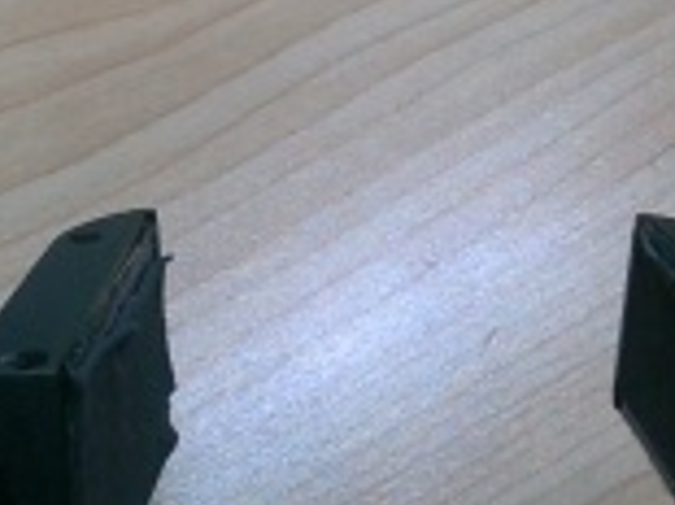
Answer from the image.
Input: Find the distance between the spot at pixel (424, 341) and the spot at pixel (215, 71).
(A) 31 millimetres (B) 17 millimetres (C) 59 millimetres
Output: (C)
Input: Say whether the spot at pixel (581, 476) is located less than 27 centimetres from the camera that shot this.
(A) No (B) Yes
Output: (B)
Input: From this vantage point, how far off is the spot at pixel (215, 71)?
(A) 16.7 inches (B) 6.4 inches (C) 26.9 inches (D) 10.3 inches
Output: (B)
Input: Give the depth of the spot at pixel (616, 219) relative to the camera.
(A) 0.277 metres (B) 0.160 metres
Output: (B)
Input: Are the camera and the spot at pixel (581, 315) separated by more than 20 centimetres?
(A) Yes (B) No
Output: (B)
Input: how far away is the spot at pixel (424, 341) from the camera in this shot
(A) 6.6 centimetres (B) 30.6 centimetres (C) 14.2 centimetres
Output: (C)
